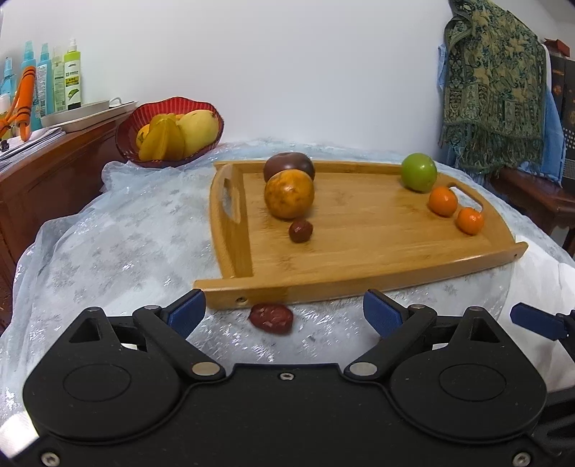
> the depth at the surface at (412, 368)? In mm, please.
56 millimetres.
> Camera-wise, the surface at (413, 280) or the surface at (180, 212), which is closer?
The surface at (413, 280).
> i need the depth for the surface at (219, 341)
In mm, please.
167 millimetres.
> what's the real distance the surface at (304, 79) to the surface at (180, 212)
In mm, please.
549 millimetres.
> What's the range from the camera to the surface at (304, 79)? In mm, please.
651 millimetres.
